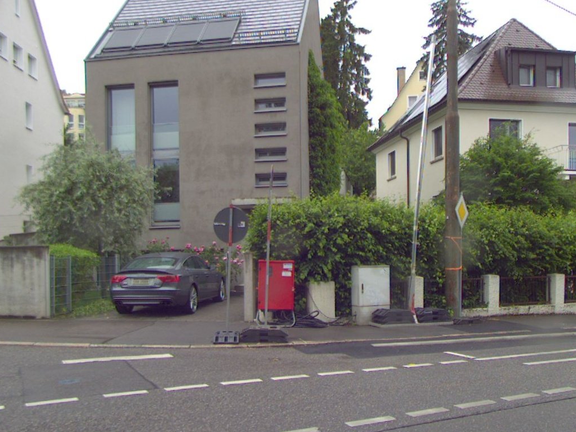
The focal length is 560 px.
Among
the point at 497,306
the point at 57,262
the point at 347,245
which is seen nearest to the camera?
the point at 347,245

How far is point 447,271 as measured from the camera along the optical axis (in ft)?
42.5

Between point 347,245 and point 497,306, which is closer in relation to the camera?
point 347,245

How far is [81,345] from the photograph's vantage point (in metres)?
8.65

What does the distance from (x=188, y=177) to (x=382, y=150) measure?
1605 cm

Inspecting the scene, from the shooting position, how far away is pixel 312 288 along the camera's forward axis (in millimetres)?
11594

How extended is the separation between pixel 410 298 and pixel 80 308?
7.70 m

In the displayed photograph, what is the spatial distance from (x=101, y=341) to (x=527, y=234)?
35.8 feet

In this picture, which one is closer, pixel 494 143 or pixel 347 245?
pixel 347 245

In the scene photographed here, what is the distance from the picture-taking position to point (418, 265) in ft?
43.0

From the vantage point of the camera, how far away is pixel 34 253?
39.4ft

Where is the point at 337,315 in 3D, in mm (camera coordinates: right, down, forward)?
(1075, 2060, 11835)

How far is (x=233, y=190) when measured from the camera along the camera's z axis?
63.2 feet

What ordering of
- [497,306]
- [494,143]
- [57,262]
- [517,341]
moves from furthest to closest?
[494,143] > [497,306] > [57,262] > [517,341]

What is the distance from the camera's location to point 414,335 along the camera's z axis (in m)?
9.91

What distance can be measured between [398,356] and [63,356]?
16.0 ft

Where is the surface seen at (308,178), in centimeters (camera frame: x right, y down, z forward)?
(76, -136, 2136)

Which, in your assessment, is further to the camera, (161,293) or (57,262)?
(57,262)

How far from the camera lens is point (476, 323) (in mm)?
11893

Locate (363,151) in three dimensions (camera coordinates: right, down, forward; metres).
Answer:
(5.55, -4.53, 41.29)

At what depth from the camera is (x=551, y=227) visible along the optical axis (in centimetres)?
1485

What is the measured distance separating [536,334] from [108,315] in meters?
8.95

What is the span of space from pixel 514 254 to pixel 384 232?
172 inches
